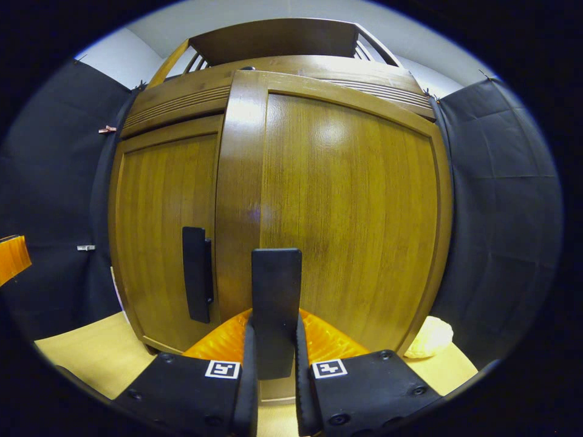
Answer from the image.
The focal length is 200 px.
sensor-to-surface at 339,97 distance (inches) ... 5.9
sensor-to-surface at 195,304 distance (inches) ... 7.8
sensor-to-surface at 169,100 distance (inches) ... 8.9
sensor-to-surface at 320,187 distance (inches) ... 6.2
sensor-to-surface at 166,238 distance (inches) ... 9.1
